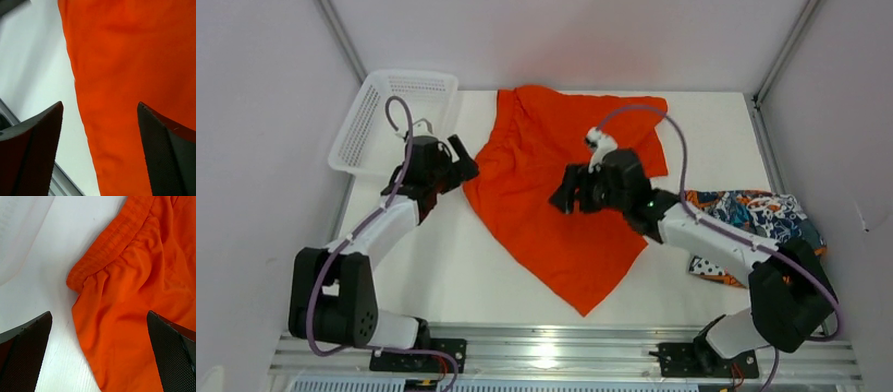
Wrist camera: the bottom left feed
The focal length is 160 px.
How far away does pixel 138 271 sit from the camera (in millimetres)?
244

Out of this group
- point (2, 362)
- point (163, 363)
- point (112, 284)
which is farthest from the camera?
point (112, 284)

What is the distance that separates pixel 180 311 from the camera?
0.30 meters

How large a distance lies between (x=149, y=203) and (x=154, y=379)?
1.031 feet

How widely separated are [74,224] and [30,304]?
141mm

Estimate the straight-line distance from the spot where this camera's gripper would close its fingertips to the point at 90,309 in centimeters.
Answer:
5.4

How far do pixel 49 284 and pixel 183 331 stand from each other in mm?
194

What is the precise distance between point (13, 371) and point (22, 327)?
28mm

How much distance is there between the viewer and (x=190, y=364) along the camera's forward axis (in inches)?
3.06

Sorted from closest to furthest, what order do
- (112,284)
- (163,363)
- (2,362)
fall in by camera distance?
(2,362), (163,363), (112,284)

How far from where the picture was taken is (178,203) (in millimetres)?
317

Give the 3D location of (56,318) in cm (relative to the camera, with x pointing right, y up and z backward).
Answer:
(-6.3, -3.6, -24.1)

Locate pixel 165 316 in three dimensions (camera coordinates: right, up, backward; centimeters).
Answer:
(12.2, -4.1, -29.3)

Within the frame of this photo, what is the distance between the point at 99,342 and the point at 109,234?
0.536ft

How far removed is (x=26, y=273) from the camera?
22.8 cm

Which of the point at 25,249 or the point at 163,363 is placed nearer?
the point at 163,363

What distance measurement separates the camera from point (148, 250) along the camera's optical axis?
0.26 m

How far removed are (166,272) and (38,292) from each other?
222 mm

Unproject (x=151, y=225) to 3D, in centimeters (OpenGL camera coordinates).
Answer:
(9.0, 11.6, -27.2)

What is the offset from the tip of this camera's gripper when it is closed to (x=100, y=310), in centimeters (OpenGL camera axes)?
(0.5, -0.4, -6.2)

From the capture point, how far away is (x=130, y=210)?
0.27 m

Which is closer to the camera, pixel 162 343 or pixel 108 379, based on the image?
pixel 162 343

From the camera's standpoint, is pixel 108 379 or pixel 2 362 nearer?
pixel 2 362

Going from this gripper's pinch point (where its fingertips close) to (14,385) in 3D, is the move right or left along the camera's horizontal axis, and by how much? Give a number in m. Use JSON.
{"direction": "left", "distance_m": 0.044}

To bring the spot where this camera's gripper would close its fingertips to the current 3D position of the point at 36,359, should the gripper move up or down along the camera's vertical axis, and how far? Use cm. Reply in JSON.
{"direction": "down", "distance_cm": 2.9}

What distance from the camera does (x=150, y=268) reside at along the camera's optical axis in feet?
0.89

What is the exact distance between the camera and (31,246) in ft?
0.76
